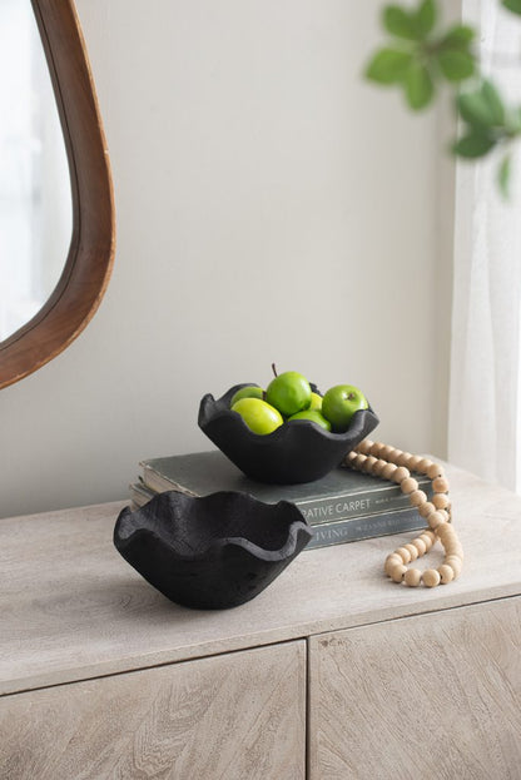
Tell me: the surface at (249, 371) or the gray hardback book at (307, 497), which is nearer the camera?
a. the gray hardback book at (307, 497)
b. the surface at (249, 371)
a
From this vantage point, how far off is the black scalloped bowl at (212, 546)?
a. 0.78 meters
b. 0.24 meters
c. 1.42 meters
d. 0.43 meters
c
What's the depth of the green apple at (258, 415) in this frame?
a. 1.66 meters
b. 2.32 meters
a
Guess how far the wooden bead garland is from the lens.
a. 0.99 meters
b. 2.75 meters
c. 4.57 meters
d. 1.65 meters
d
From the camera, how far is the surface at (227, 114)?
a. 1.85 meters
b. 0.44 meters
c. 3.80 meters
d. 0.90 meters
a
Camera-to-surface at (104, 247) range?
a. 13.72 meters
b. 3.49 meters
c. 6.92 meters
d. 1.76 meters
d
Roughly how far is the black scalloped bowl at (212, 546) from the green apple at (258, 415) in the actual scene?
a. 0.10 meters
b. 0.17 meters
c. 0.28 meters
c
